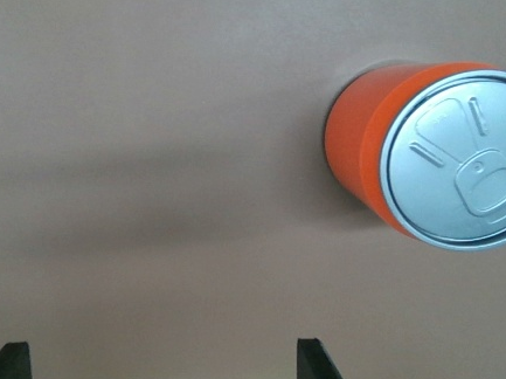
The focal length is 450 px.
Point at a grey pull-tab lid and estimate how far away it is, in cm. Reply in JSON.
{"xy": [473, 156], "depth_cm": 39.9}
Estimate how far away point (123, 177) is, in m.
0.641
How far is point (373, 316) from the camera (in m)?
0.656
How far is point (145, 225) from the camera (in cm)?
65.4
